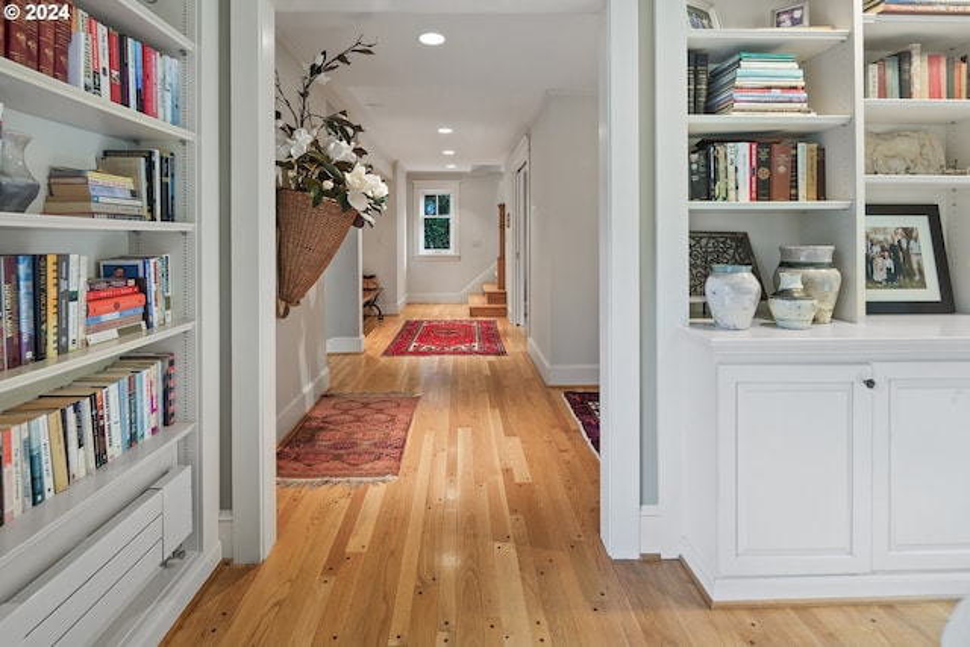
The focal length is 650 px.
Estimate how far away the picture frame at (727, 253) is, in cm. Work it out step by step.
Edge pixels: (689, 283), (764, 283)
Actual size ≈ 29.1 cm
Size in pixels = 764 - 689 = 75 px
Distance from the camera = focal length * actual size / size in pixels = 650 * 29.1 / 75 = 252.2 cm
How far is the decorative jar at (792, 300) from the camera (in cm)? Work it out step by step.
Edge pixels: (792, 270), (792, 329)
Actual size ≈ 19.6 cm
Size in pixels = 329 - 270 = 59 px
Distance from the camera = focal length * actual size / size in pixels = 650 * 19.6 / 59 = 215.9 cm
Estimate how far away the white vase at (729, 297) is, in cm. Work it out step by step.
Edge pixels: (733, 264), (733, 330)
Actual size ≈ 21.4 cm
Size in pixels = 330 - 264 = 66 px
Distance from the camera = focal length * actual size / size in pixels = 650 * 21.4 / 66 = 210.8 cm
